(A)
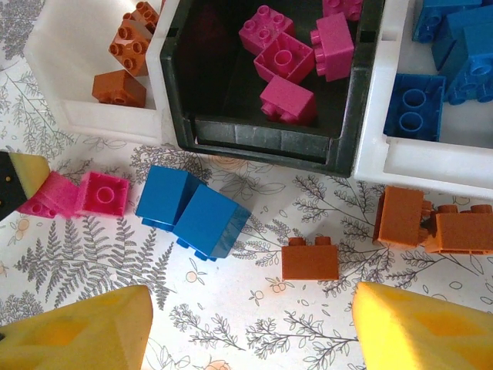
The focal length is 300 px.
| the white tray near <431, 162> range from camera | 15.8 cm |
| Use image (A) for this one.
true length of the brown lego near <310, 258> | 3.2 cm |
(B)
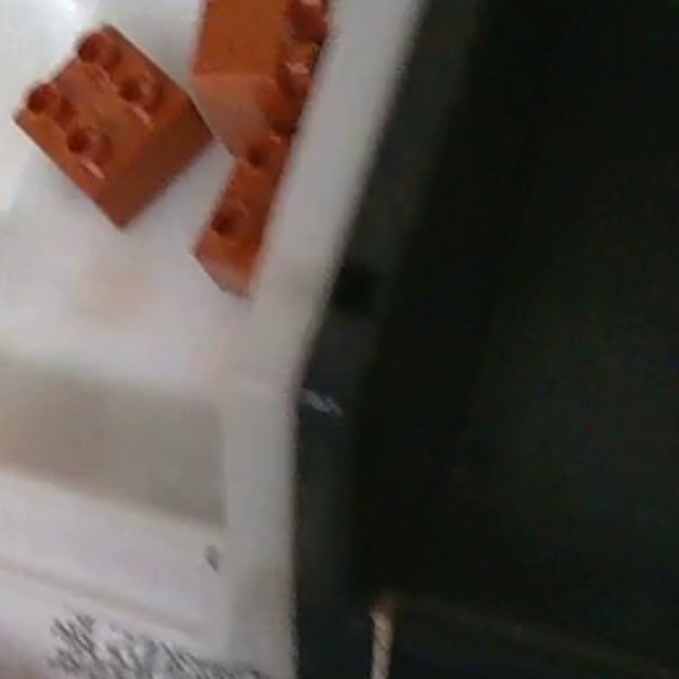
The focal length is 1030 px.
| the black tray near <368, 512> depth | 15.6 cm |
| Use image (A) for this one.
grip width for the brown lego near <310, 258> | 2.0 cm |
